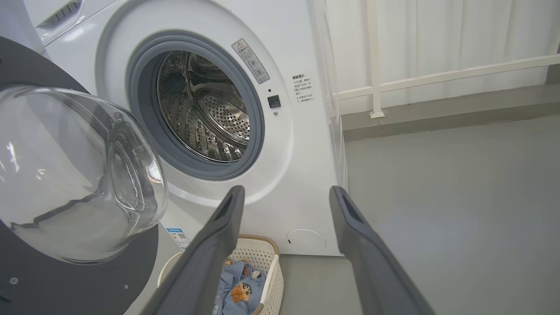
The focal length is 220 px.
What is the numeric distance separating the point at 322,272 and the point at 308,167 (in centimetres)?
30.5

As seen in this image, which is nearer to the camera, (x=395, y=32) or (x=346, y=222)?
(x=346, y=222)

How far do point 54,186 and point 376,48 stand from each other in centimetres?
114.0

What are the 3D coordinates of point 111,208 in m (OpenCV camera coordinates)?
(-0.238, 0.077, 0.307)

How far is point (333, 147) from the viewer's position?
1.341ft

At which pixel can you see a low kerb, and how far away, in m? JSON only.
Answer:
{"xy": [437, 113], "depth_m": 1.018}

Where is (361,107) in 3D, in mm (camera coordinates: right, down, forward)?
(453, -259, 1178)

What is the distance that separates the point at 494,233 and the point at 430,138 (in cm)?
54.0

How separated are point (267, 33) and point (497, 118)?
1.163 metres

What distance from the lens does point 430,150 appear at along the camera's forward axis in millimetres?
883

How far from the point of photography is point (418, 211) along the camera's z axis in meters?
0.639

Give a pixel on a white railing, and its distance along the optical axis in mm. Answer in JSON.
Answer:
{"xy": [437, 78], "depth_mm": 1007}

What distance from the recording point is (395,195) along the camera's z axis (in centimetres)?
71.8

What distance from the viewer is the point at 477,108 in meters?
0.956

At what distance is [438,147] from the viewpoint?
35.01 inches

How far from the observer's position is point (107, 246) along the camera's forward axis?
0.310 meters

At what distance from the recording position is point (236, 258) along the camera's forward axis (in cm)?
60.0

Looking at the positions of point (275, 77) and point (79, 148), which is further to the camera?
point (275, 77)

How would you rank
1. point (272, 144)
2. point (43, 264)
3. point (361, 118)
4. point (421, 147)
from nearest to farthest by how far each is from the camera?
point (43, 264) → point (272, 144) → point (421, 147) → point (361, 118)
